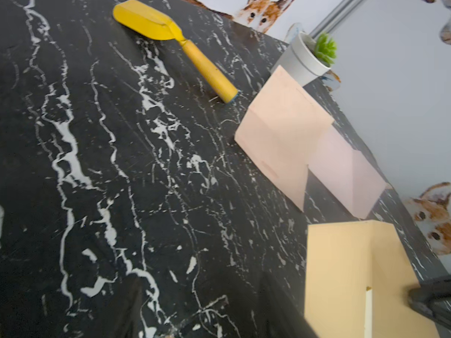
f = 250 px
what sideways move puts the gripper in line with the yellow shovel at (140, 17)? (in cm) Tell me briefly.

Approximately 7.9 cm to the left.

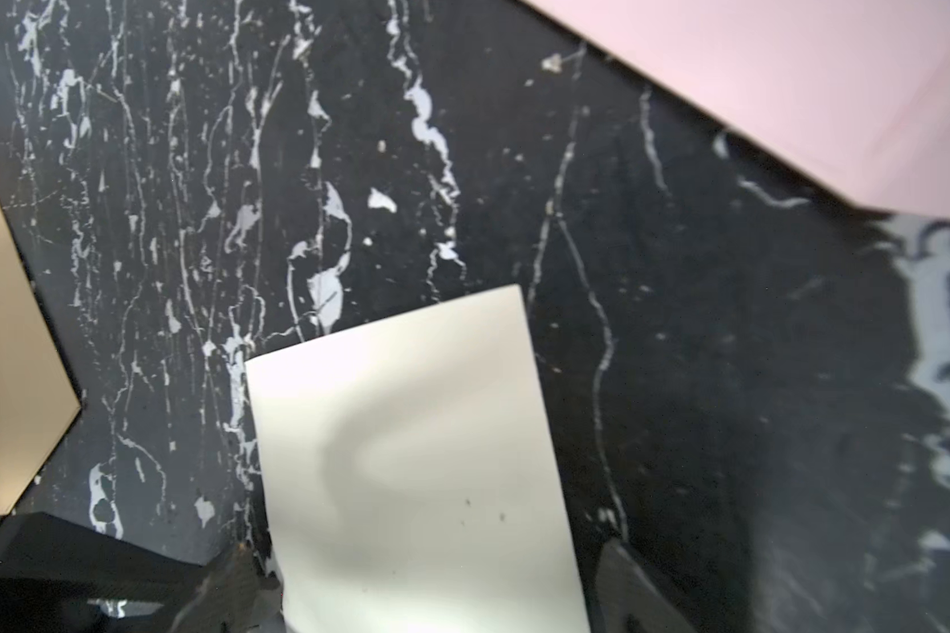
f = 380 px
what sideways move puts the gripper in line with the pink envelope? (in cm) Tell me briefly.

Approximately 8.7 cm to the right.

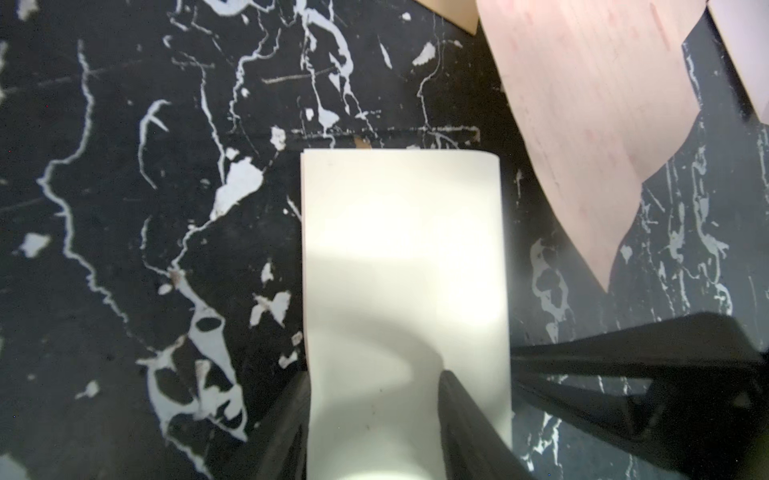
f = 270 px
what sideways move puts the gripper in line with the paper at (404, 291)? (in cm) Tell me briefly.

Approximately 1.0 cm to the right.

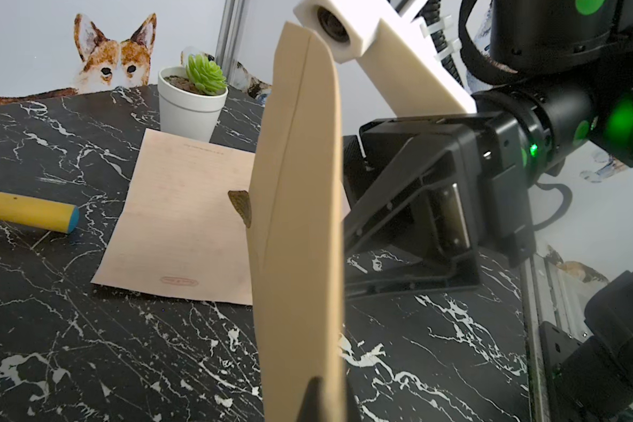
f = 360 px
what sideways move puts the gripper in line with the yellow shovel? (in cm) Tell me briefly.

Approximately 25.0 cm to the left.

